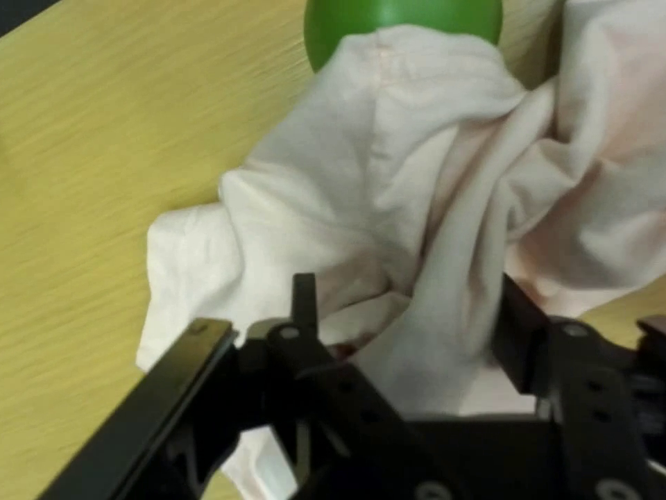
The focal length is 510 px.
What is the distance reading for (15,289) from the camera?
0.875 feet

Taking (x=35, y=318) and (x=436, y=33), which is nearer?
(x=436, y=33)

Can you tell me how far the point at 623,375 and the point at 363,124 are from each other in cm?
10.6

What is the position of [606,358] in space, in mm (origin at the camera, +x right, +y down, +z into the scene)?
(62, 25, 117)

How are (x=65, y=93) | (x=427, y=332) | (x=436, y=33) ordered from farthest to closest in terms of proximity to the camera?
(x=65, y=93) > (x=436, y=33) > (x=427, y=332)

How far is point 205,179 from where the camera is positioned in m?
0.242

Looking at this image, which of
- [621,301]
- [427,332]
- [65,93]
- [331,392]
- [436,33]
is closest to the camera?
[331,392]

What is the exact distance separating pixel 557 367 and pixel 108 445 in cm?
8.8

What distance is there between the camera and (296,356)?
0.368ft

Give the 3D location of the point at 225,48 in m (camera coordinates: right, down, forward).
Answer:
(-0.049, -0.092, 0.232)

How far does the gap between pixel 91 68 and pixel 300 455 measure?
0.220m

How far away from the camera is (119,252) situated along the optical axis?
254mm

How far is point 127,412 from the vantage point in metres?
0.093

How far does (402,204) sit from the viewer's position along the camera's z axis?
0.166 metres

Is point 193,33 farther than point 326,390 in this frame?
Yes

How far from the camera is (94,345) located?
0.263 metres

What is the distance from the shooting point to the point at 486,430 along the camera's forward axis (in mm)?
94

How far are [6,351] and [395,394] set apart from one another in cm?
23.7

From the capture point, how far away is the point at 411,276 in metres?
0.171

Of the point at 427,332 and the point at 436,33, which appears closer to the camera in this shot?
the point at 427,332

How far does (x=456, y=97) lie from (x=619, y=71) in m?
0.061

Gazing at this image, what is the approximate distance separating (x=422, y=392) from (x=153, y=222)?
16.0cm

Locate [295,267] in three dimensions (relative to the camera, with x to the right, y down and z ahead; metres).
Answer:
(-0.014, 0.006, 0.184)
